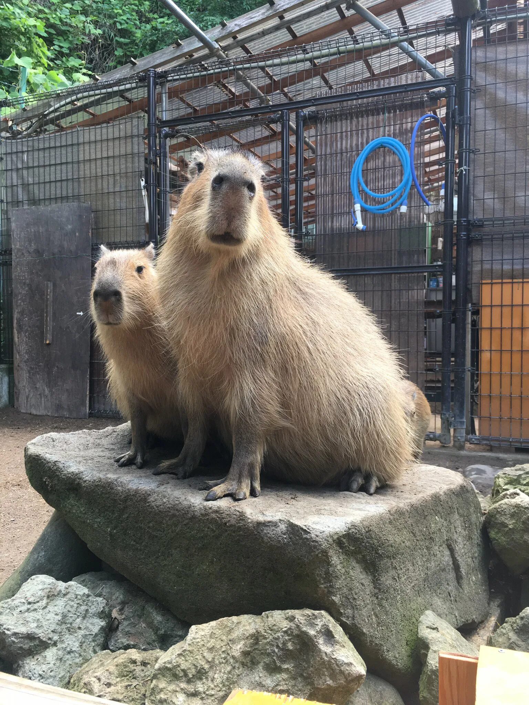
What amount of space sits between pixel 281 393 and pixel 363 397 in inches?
15.9

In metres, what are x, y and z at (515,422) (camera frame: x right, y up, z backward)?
(2.41, -0.67, -5.47)

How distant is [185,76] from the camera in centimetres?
651

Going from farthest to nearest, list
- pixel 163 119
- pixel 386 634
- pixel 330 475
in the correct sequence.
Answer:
pixel 163 119 → pixel 330 475 → pixel 386 634

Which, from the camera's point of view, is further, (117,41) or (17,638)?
(117,41)

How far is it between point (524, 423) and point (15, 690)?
17.3 feet

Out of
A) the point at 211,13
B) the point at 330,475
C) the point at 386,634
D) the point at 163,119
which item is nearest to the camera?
the point at 386,634

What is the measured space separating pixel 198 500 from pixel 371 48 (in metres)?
5.56

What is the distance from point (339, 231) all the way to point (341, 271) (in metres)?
0.46

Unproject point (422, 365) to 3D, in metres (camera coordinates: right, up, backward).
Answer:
(1.66, -0.14, -5.98)

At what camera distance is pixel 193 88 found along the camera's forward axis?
23.1 feet

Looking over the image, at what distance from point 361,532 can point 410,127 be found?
15.8 feet

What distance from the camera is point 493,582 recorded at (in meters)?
2.92

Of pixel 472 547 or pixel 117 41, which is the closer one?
pixel 472 547

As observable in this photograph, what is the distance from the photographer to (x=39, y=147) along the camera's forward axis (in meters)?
7.74

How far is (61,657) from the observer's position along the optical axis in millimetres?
2209

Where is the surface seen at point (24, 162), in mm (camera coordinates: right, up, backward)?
(-3318, 2619, -7887)

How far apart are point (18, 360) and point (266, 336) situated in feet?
21.0

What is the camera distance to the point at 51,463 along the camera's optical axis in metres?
2.79

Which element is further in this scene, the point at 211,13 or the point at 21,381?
the point at 211,13

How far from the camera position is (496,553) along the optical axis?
291 cm

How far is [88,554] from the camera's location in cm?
309

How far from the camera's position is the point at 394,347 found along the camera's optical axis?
18.6ft
